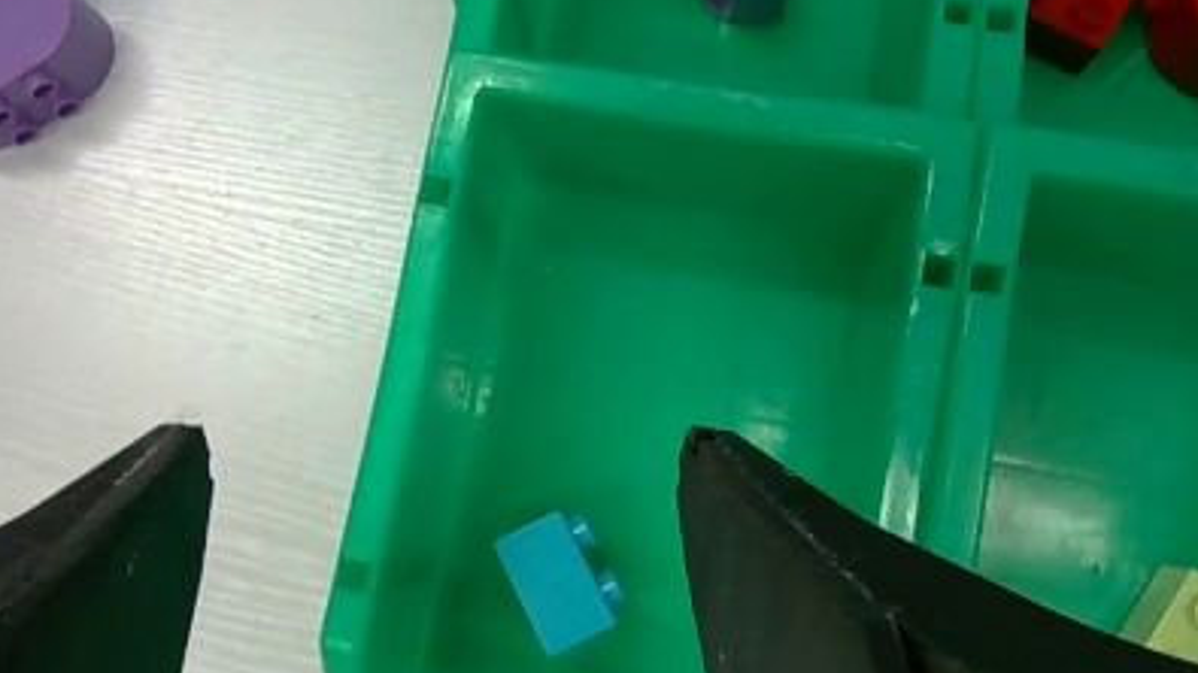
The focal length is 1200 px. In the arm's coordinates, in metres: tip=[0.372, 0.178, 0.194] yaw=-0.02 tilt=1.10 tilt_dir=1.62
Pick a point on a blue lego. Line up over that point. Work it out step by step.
Blue lego: pixel (574, 601)
Spot straight below the gripper: (538, 515)
Gap right in the image ≈ 0.008 m
Gap up in the image ≈ -0.021 m
Image right, in the arm's axes = (cos(yaw), sin(yaw)) = (cos(-0.02), sin(-0.02)) = (1.000, -0.020)
Image up, in the arm's axes = (-sin(yaw), cos(yaw)) = (0.020, 1.000)
Move = gap right · image right + gap up · image up = 0.008 · (1.000, -0.020) + (-0.021) · (0.020, 1.000) = (0.008, -0.021) m
New position = tip + move = (0.372, 0.178) + (0.008, -0.021) = (0.380, 0.157) m
Distance to move = √(0.008² + (-0.021)²) = 0.022 m
Already lined up (within 0.02 m)? 0.022 ≥ 0.02, so no
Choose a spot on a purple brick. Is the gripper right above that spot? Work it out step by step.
Purple brick: pixel (7, 56)
Spot straight below the gripper: (538, 515)
Gap right in the image ≈ -0.157 m
Gap up in the image ≈ 0.137 m
Image right, in the arm's axes = (cos(yaw), sin(yaw)) = (cos(-0.02), sin(-0.02)) = (1.000, -0.020)
Image up, in the arm's axes = (-sin(yaw), cos(yaw)) = (0.020, 1.000)
Move = gap right · image right + gap up · image up = -0.157 · (1.000, -0.020) + 0.137 · (0.020, 1.000) = (-0.154, 0.140) m
New position = tip + move = (0.372, 0.178) + (-0.154, 0.140) = (0.218, 0.318) m
Distance to move = √((-0.154)² + 0.140²) = 0.208 m
Lined up (within 0.02 m)? 0.208 ≥ 0.02, so no
